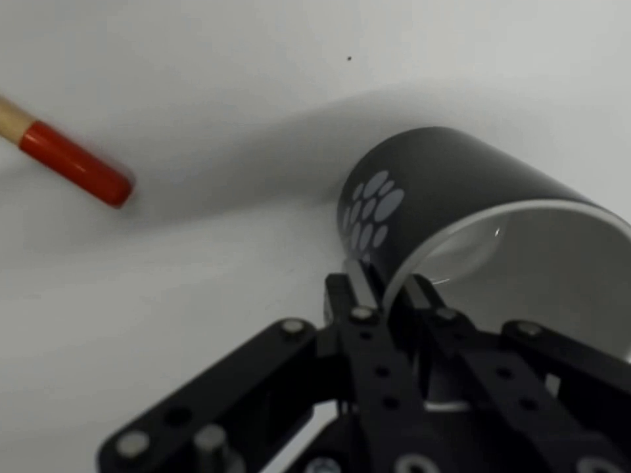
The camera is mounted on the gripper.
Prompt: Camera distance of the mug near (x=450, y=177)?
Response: Approx. 158 mm

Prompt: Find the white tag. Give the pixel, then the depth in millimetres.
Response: Not in this picture

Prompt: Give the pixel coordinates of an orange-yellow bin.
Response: No orange-yellow bin in view

